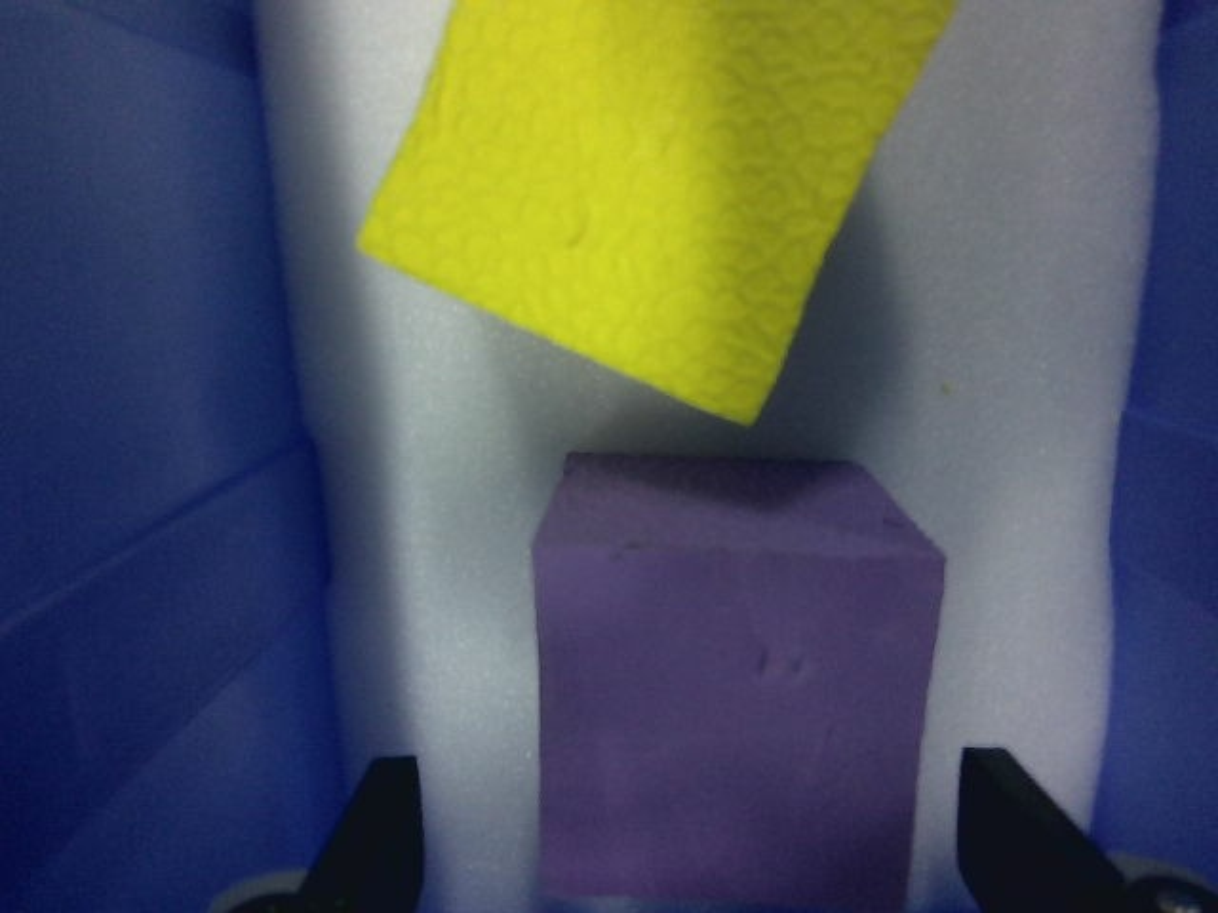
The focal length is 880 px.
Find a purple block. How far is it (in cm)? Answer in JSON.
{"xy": [733, 683], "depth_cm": 12.8}
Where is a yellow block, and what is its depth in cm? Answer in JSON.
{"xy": [648, 193], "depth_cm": 11.6}
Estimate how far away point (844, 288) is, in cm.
17.3
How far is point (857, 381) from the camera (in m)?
0.177
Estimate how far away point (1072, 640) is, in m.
0.188
